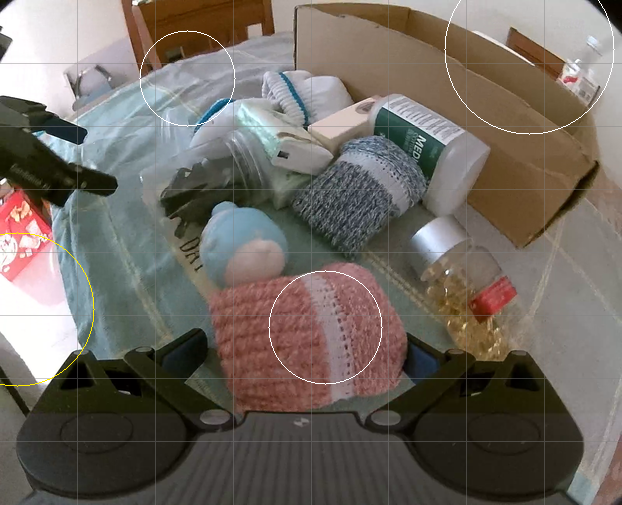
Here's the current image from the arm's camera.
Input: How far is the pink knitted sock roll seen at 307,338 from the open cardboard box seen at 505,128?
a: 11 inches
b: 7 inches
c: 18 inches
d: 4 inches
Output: b: 7 inches
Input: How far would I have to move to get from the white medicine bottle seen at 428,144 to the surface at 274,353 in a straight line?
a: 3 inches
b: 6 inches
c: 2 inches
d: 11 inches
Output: b: 6 inches
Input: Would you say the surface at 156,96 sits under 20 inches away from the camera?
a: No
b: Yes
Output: b: Yes
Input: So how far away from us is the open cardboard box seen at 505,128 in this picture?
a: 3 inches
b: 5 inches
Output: b: 5 inches
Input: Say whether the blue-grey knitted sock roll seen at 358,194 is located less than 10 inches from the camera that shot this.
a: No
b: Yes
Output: b: Yes
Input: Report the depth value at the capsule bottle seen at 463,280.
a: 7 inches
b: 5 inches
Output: b: 5 inches
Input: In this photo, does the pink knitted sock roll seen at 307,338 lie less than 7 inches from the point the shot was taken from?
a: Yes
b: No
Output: a: Yes
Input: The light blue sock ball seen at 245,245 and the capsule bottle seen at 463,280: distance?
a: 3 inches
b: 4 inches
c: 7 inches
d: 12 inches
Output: b: 4 inches
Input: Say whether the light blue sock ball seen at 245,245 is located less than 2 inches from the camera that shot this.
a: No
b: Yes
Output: a: No
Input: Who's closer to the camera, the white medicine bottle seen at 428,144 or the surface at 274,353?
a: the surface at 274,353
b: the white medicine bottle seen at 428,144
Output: a: the surface at 274,353
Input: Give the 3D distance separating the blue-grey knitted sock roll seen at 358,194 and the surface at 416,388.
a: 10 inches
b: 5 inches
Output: b: 5 inches
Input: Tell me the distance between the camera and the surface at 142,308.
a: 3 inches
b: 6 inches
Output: b: 6 inches
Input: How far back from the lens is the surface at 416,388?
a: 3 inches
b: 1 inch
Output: a: 3 inches
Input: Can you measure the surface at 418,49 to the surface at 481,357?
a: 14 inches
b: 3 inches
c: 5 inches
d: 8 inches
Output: d: 8 inches
